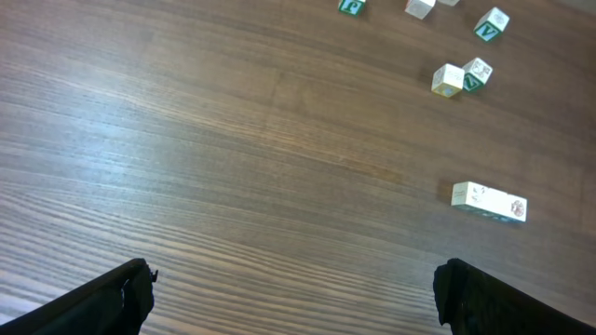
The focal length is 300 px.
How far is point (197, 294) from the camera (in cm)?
32.2
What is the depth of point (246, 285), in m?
0.333
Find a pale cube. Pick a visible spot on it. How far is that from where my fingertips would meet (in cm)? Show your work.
Where the fingertips would meet: pixel (296, 275), depth ≈ 9.5 cm
Pale cube: pixel (479, 70), depth ≈ 42.0 cm
Ahead = object depth - fingertip depth = 42.0 - 9.5 = 32.5 cm
Right of the fingertips ≈ 25.3 cm
Down from the fingertips ≈ -17.1 cm
Distance = √(ahead² + right² + down²) = √(32.5² + 25.3² + (-17.1)²) = 44.6 cm
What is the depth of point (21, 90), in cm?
32.9
